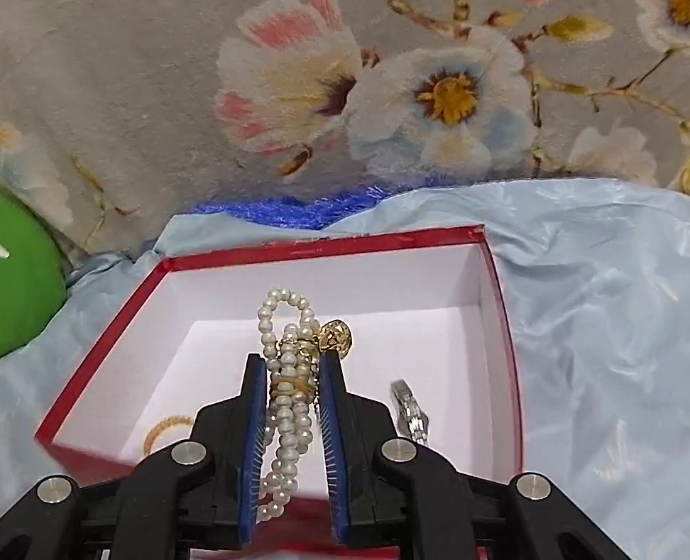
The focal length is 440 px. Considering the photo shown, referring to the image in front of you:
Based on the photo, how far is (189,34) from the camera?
385 millimetres

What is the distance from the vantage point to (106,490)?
65 mm

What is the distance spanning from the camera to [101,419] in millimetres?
324

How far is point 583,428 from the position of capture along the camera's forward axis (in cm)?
27.8

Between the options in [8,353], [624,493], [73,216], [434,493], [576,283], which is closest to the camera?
[434,493]

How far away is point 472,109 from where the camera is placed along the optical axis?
43.9 centimetres

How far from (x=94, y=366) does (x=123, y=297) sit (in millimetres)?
215

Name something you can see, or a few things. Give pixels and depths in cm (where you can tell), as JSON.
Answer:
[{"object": "gold charm", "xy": [333, 337], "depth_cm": 13.8}, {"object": "pearl necklace", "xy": [288, 408]}, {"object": "box", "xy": [500, 323], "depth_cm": 28.5}]

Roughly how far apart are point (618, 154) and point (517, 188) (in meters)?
0.148

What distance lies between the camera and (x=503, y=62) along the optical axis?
0.393 metres

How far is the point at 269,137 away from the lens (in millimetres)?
483

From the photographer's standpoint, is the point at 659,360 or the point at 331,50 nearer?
the point at 659,360

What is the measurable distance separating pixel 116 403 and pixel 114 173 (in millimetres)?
322

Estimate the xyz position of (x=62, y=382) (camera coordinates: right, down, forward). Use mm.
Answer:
(-324, 124, 426)

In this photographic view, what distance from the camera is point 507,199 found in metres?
0.466

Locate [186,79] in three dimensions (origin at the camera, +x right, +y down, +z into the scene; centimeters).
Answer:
(-17.1, -22.2, 42.7)

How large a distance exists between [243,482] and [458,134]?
46.2 cm

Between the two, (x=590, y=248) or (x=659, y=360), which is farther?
(x=590, y=248)
